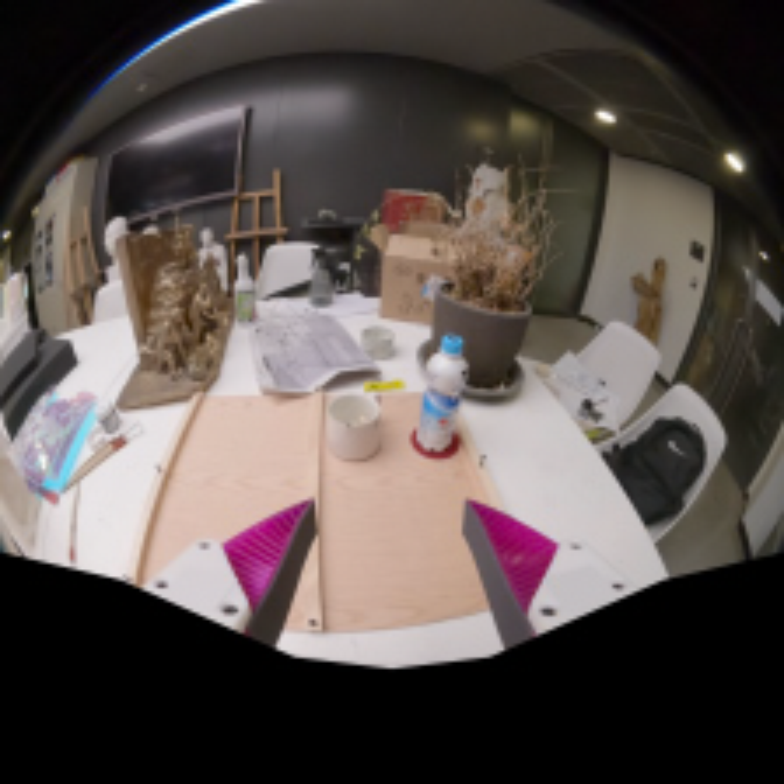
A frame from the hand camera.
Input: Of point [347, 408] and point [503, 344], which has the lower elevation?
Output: Point [347, 408].
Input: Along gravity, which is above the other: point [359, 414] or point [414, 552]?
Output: Point [359, 414].
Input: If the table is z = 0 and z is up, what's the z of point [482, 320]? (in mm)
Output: Approx. 185 millimeters.
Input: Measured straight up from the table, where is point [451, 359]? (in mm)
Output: Approx. 180 millimeters.
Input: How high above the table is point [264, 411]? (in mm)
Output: Approx. 0 millimeters.
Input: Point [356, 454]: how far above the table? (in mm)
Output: Approx. 19 millimeters.
